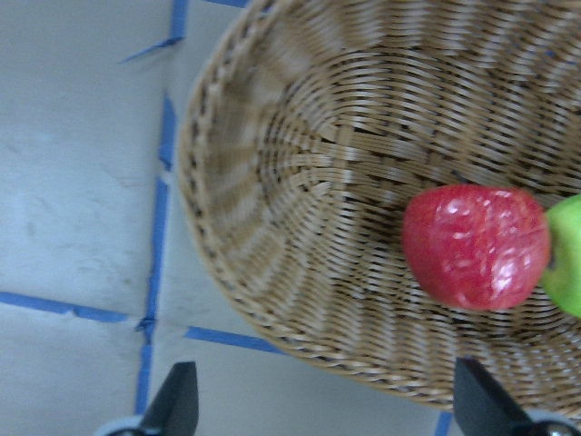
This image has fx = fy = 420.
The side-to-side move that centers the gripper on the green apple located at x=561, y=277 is 15.0 cm right.
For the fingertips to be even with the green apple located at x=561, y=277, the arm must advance 9.3 cm.
